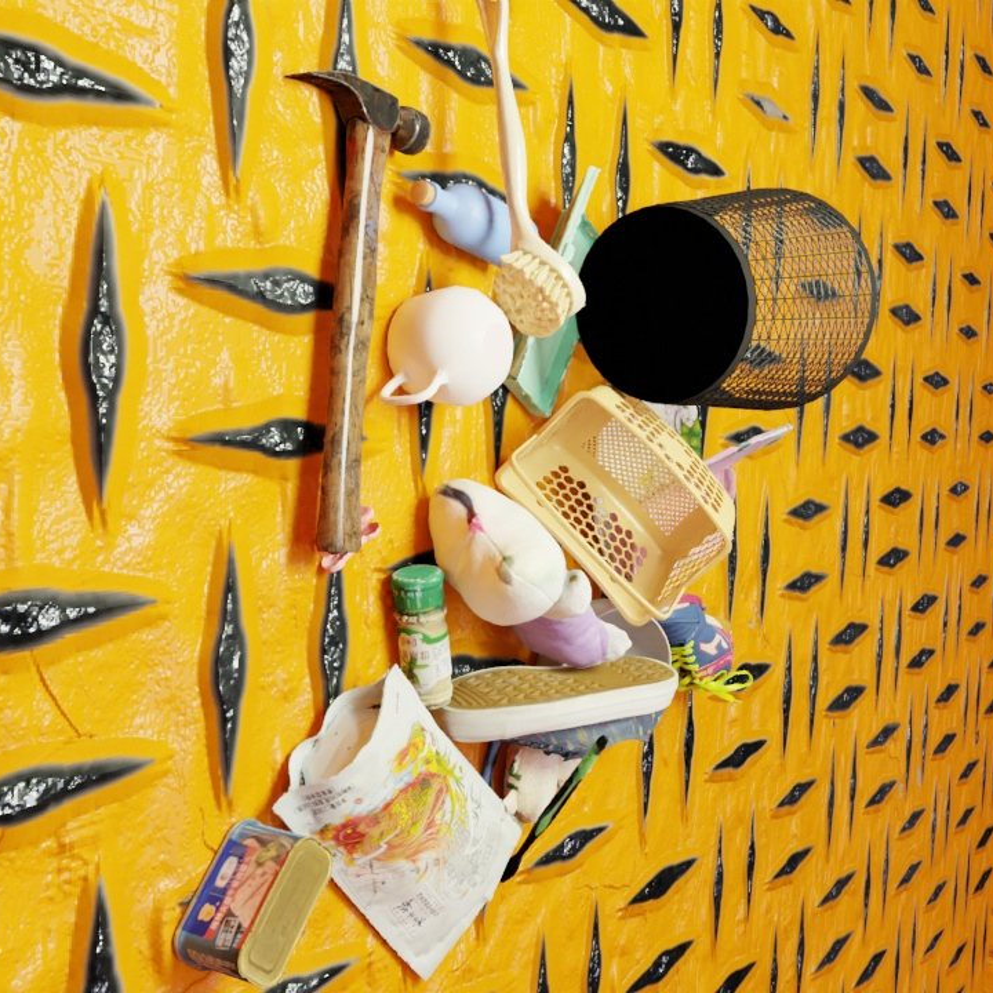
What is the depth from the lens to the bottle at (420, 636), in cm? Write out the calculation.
Opposite edges: (416, 563), (428, 707)
Real size parallel to the image plane ≈ 11.2 cm
Apparent size = √((428 - 416)² + (707 - 563)²) = 144 px
Focal length ≈ 1270 px
Distance = focal length × real size / apparent size = 1270 × 11.2 / 144 = 98.8 cm
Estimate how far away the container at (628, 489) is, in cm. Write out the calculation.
Opposite edges: (548, 418), (700, 575)
Real size parallel to the image plane ≈ 18.5 cm
Apparent size = √((700 - 548)² + (575 - 418)²) = 219 px
Distance = focal length × real size / apparent size = 1270 × 18.5 / 219 = 107.3 cm
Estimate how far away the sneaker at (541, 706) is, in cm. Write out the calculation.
Opposite edges: (433, 714), (675, 694)
Real size parallel to the image plane ≈ 20.6 cm
Apparent size = √((675 - 433)² + (714 - 694)²) = 243 px
Distance = focal length × real size / apparent size = 1270 × 20.6 / 243 = 107.7 cm
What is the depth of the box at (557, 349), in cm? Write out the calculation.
Opposite edges: (598, 171), (516, 398)
Real size parallel to the image plane ≈ 21.1 cm
Apparent size = √((598 - 516)² + (398 - 171)²) = 241 px
Distance = focal length × real size / apparent size = 1270 × 21.1 / 241 = 111.2 cm
